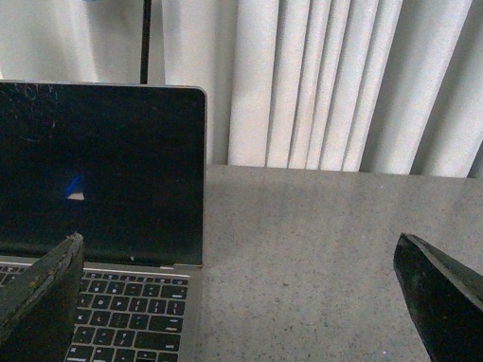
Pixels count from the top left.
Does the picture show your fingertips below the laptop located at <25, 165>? yes
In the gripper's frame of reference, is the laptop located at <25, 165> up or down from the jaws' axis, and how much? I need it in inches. 4.7 down
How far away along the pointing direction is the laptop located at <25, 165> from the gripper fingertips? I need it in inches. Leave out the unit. 9.6
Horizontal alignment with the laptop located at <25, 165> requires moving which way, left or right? left
